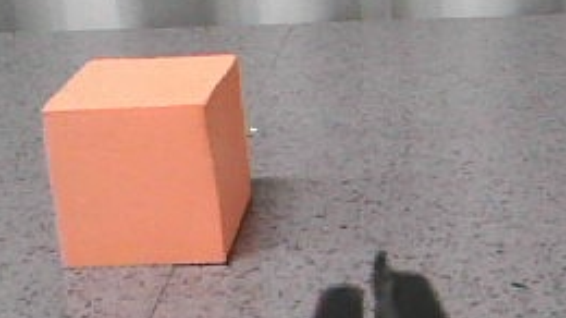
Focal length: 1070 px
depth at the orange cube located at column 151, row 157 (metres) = 0.381
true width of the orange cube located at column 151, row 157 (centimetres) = 8.1
